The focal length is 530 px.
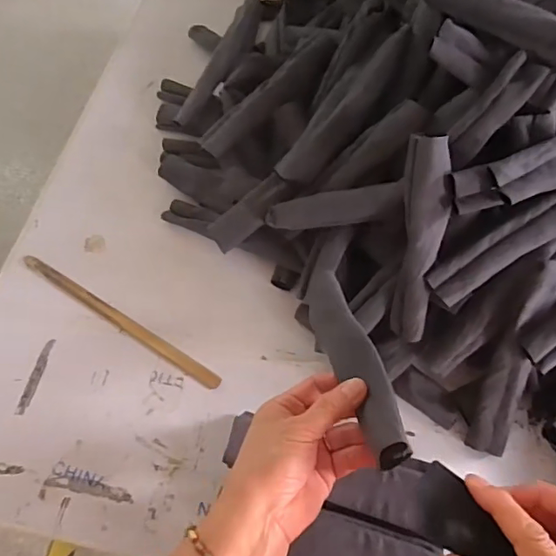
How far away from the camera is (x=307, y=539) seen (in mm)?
444

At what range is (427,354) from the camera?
0.53m

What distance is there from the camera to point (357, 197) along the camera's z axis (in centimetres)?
51.1

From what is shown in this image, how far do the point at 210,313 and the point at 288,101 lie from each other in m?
0.26

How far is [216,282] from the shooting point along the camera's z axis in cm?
60.0

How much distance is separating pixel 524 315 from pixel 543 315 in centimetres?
1.7

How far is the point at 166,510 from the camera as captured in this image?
1.606 feet

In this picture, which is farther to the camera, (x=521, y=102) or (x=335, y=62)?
(x=335, y=62)

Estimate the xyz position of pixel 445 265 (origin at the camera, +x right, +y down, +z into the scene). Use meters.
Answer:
(0.150, -0.011, 0.479)

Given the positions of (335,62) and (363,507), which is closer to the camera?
(363,507)

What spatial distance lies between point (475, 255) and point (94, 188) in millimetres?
453

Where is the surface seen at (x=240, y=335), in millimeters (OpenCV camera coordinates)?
(-41, 62, 577)

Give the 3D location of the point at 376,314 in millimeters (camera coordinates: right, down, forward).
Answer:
(96, 35, 518)

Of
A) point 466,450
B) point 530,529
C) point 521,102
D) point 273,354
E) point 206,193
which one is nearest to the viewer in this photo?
point 530,529

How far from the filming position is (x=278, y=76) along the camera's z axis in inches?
24.45

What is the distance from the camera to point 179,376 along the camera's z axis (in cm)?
54.8

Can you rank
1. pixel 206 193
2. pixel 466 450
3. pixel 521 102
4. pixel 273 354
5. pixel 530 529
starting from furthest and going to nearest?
1. pixel 206 193
2. pixel 273 354
3. pixel 466 450
4. pixel 521 102
5. pixel 530 529

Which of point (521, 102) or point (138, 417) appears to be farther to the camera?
point (138, 417)

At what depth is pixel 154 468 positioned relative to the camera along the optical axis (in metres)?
0.51

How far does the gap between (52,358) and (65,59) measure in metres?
1.82

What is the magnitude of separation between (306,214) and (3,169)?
1.44m

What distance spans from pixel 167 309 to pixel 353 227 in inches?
8.72

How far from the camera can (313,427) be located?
371 mm
